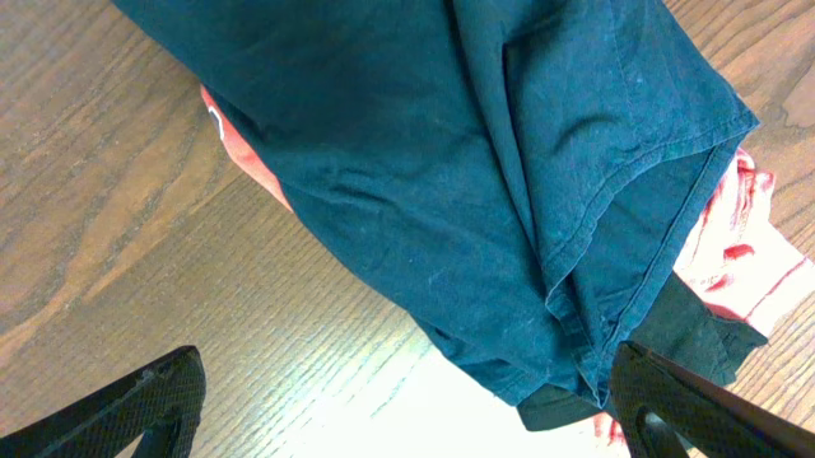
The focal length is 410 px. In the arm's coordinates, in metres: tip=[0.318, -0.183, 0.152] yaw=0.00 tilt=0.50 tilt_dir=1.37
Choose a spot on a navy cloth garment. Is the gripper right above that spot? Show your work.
Navy cloth garment: pixel (497, 139)
Going straight down, the gripper lands at: (375, 299)
Offset right in the picture ≈ 0.060 m
Offset up in the picture ≈ 0.088 m
Picture right, in the arm's axes = (cos(yaw), sin(yaw)) = (cos(0.00), sin(0.00)) = (1.000, 0.000)
Picture up, in the arm's axes = (-sin(yaw), cos(yaw)) = (0.000, 1.000)
Move = offset right * picture right + offset up * picture up = 0.060 * (1.000, 0.000) + 0.088 * (0.000, 1.000) = (0.060, 0.088) m
Target = tip + move = (0.318, -0.183) + (0.060, 0.088) = (0.378, -0.095) m
Length of the move = sqrt(0.060^2 + 0.088^2) = 0.107 m
Lined up (within 0.02 m)? 0.107 >= 0.02, so no
